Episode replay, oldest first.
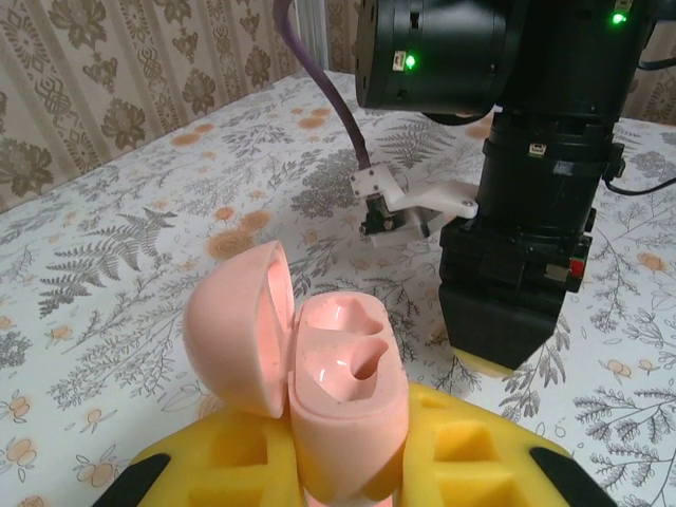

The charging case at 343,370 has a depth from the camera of 8 cm.
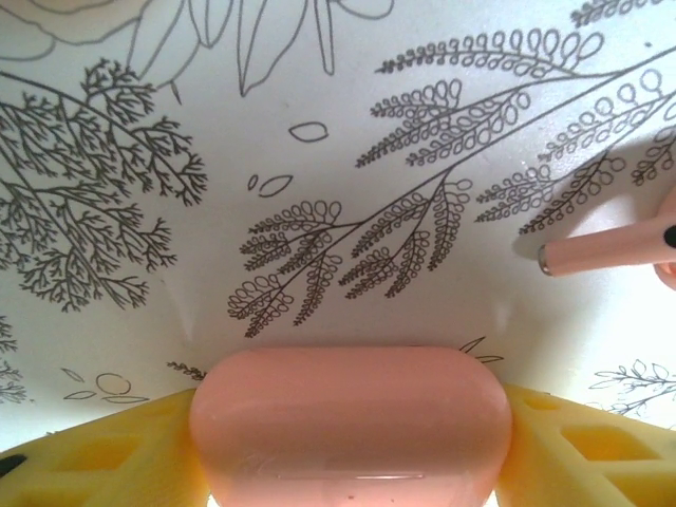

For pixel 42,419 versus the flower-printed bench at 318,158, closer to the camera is the flower-printed bench at 318,158.
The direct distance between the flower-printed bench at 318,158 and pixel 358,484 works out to 5 cm.
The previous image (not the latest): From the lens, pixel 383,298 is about 33 cm away.
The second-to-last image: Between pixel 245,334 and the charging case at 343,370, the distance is 2 cm.
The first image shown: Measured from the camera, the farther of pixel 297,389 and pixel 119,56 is pixel 119,56.
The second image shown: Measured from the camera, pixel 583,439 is 7 cm away.
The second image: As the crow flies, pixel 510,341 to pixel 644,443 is 3 cm.
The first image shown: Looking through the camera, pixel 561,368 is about 27 cm away.
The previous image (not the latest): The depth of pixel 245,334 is 6 cm.
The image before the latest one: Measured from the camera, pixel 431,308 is 32 cm away.
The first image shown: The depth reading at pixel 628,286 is 33 cm.
